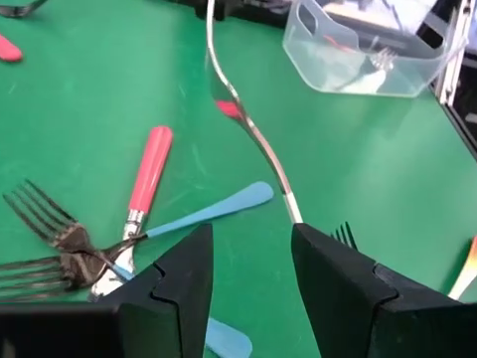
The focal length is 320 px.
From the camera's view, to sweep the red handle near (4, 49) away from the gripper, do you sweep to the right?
No.
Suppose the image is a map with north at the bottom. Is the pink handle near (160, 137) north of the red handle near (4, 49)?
Yes.
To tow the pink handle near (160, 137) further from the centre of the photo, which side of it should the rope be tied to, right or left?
Left.
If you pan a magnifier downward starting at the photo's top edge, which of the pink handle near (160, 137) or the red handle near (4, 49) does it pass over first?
The red handle.
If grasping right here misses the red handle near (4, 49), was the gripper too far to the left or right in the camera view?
Right.
